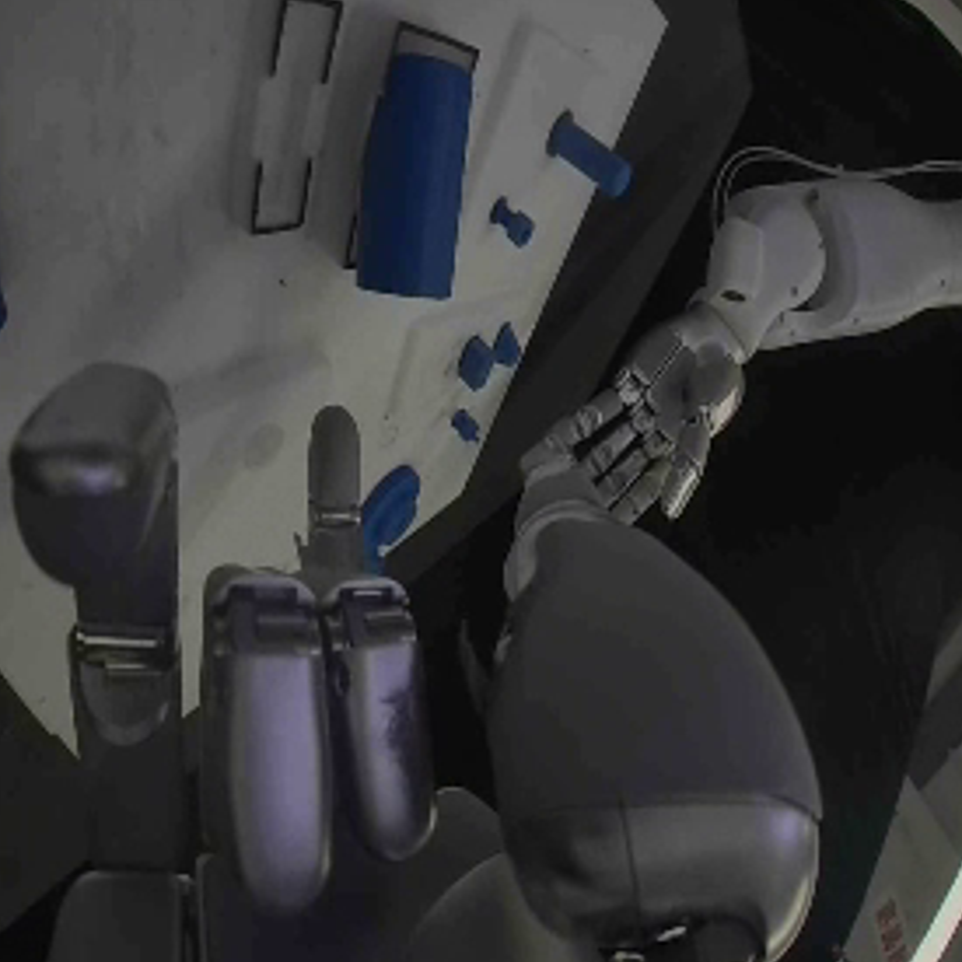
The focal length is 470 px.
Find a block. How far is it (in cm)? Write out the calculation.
Position in the image: (418, 173)
Opposite edges: (398, 296), (427, 31)
Apparent size = sqrt((427 - 398)^2 + (296 - 31)^2) = 267 px
True size: about 6.9 cm
Depth = focal length * true size / apparent size = 470 * 6.9 / 267 = 12.1 cm
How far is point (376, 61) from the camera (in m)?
0.113
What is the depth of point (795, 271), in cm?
29.6
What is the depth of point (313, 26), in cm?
9.4
